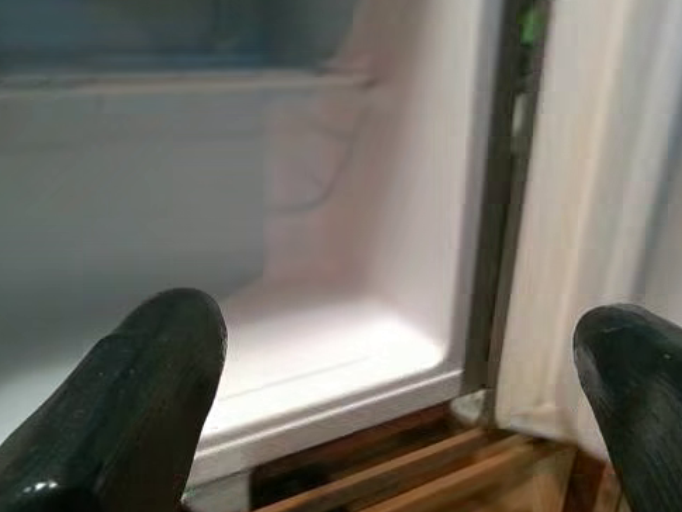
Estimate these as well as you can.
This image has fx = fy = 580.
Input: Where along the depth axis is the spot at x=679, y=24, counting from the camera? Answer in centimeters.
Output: Approximately 23.5 cm.
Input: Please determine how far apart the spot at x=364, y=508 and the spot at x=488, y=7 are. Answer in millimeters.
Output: Approximately 305 mm.
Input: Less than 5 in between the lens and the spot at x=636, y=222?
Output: No.
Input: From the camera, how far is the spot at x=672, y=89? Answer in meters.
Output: Approximately 0.245 m.
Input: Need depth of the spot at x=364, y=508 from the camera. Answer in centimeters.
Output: Approximately 34.6 cm.
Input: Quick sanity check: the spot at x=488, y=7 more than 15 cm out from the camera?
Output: Yes.
